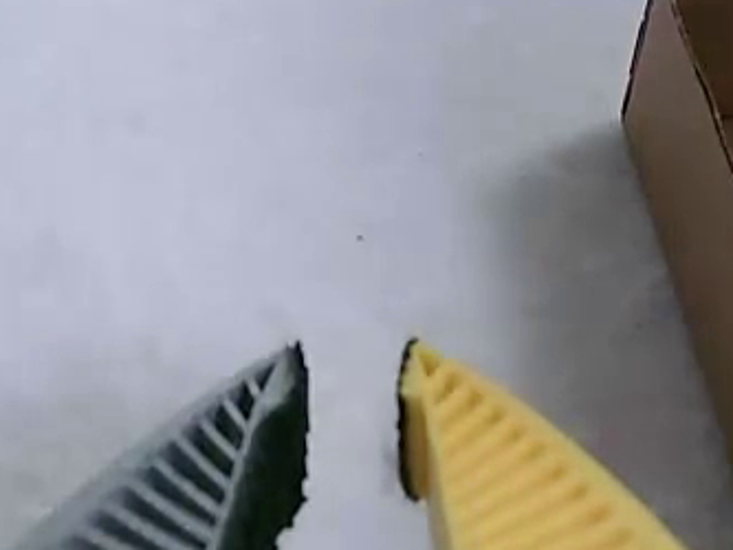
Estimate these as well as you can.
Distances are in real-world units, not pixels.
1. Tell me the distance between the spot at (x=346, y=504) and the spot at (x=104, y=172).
Roughly 9.3 centimetres.
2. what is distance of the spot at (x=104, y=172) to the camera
Roughly 22.4 centimetres.
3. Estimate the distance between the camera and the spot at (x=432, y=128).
Roughly 22.7 centimetres.
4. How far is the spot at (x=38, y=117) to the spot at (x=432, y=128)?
Roughly 9.2 centimetres.
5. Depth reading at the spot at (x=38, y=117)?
Roughly 23.2 centimetres.
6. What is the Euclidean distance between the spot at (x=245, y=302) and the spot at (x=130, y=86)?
Roughly 6.6 centimetres.
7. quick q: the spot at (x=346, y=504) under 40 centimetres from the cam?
Yes.
